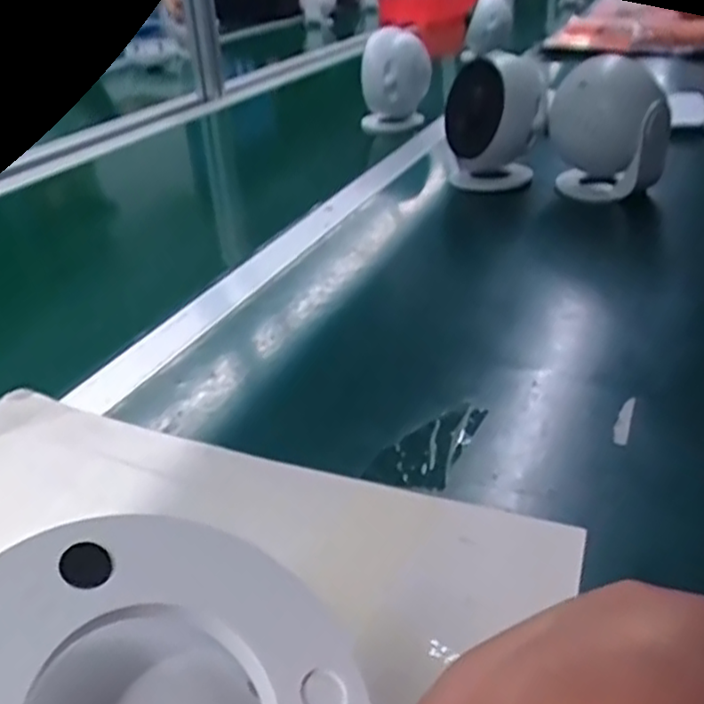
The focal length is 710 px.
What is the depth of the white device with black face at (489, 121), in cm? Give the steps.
Edges: (495, 51), (495, 191)
True size ~ 15.0 cm
Size in pixels = 191 - 51 = 140 px
Depth = focal length * true size / size in pixels = 710 * 15.0 / 140 = 76.1 cm
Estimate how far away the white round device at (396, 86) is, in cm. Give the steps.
Edges: (396, 26), (396, 132)
True size ~ 14.8 cm
Size in pixels = 132 - 26 = 106 px
Depth = focal length * true size / size in pixels = 710 * 14.8 / 106 = 99.1 cm
